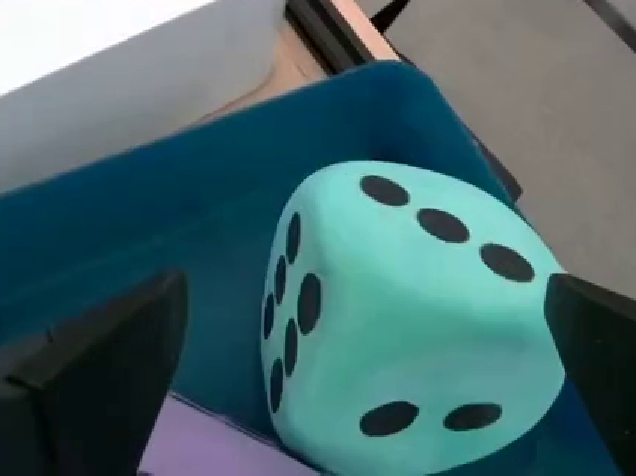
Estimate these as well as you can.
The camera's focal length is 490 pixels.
Query: Which way should I jog the tool to line it up with the cyan die at x=407, y=318, left or right? Format: JSON
Result: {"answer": "right"}
Query: Given the gripper's current pointing direction, how far ahead of the fingertips is the cyan die at x=407, y=318, in centimetres? Format: JSON
Result: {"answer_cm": 1.0}
Query: The cyan die at x=407, y=318: how far above or below the gripper axis, as the wrist camera sees it, in centimetres? Format: JSON Count up as positive.
Result: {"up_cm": -1.4}
